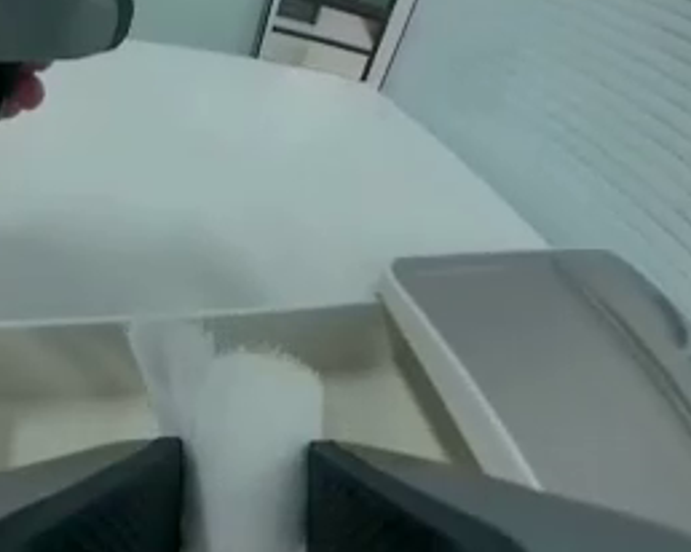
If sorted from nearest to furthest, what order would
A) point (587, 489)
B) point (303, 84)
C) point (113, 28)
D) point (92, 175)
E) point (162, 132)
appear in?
point (113, 28)
point (587, 489)
point (92, 175)
point (162, 132)
point (303, 84)

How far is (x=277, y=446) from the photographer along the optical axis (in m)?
0.10

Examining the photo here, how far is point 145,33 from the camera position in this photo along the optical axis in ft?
3.90

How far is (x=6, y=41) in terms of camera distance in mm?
77

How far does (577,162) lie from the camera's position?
47.7 cm

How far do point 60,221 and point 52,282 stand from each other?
5.4cm

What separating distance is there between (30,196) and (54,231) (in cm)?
4.2

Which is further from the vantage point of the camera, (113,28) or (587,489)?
(587,489)

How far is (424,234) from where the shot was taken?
1.251 feet

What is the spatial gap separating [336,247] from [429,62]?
515mm

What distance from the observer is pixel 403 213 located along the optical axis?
396 mm

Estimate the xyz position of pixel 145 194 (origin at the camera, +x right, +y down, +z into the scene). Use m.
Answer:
(-0.143, -0.059, 0.264)

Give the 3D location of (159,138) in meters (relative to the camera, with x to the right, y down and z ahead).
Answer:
(-0.165, -0.126, 0.326)

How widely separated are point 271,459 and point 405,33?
788mm

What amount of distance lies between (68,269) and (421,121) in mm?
627

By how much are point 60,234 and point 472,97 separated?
59.5 centimetres

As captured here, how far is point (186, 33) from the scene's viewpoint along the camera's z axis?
1.26 metres

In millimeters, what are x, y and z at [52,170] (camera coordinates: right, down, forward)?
(-213, -78, 239)

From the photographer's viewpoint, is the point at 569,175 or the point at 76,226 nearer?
the point at 76,226

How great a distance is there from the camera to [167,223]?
0.25 meters

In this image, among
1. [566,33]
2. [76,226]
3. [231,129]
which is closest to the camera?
[76,226]

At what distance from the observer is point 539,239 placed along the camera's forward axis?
1.599 ft

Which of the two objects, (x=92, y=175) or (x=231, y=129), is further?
(x=231, y=129)
